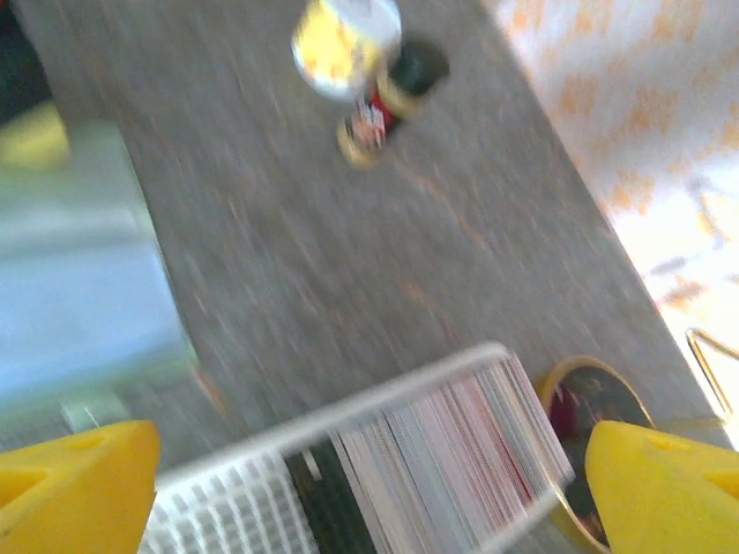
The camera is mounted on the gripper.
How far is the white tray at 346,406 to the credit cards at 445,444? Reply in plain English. In the real scene, the white tray at 346,406 and the credit cards at 445,444 are separated by 2.3in, point to point.
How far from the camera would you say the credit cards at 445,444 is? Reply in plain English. Measured from the camera, the credit cards at 445,444 is 9.8in away.
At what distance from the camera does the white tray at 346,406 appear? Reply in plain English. The white tray at 346,406 lies at roughly 9.9in from the camera.
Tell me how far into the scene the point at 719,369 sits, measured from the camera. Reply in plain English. The distance from the camera to the point at 719,369 is 19.9in.
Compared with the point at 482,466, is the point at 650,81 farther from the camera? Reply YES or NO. YES
